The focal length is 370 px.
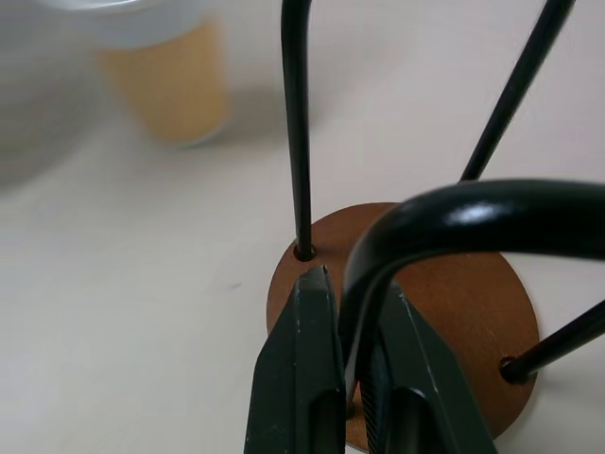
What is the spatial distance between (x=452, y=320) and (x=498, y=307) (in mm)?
19

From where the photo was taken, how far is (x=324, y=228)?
16.2 centimetres

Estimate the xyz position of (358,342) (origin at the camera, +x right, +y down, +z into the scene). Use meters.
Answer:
(0.011, 0.021, 0.067)

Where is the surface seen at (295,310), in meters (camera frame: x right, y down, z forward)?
(-0.001, 0.016, 0.073)

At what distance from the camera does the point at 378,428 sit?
0.217ft

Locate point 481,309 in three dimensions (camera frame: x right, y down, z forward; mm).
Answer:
(70, 31, 142)

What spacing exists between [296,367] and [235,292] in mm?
116

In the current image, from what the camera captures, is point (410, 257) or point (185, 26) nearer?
point (410, 257)

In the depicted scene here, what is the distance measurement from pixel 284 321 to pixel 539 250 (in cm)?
4.5

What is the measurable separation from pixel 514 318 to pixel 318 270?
96 mm

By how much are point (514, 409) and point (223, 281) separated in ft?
0.420

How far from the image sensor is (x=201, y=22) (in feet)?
0.566

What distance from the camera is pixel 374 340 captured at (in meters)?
0.069

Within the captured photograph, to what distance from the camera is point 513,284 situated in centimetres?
14.6

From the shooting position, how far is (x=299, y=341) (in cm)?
6.6

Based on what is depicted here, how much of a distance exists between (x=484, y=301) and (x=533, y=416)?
46 mm

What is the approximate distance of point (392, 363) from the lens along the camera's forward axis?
0.063 metres

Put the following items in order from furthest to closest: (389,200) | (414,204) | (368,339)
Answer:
(389,200)
(368,339)
(414,204)

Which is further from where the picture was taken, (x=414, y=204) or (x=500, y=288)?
(x=500, y=288)

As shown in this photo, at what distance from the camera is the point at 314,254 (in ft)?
0.503

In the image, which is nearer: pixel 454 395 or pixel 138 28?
pixel 454 395

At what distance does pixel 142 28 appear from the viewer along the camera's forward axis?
0.541 ft

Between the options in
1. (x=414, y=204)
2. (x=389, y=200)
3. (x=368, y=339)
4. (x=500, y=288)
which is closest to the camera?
(x=414, y=204)
